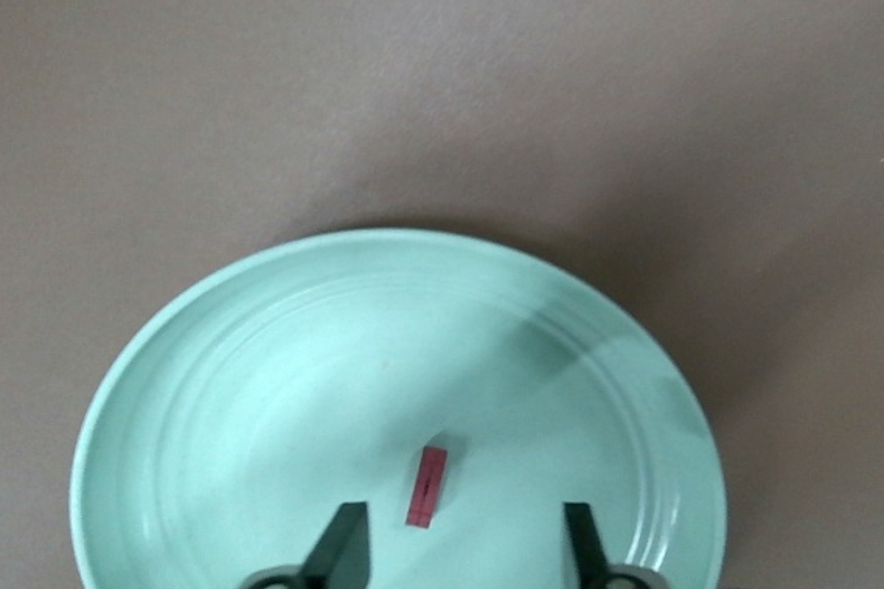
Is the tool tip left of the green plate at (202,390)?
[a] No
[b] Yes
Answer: a
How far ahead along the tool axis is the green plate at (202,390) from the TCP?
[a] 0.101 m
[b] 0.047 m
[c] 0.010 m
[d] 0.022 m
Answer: d
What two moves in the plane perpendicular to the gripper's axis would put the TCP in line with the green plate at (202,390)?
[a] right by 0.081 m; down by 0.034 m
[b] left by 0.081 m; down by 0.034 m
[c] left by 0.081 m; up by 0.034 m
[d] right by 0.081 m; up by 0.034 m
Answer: c
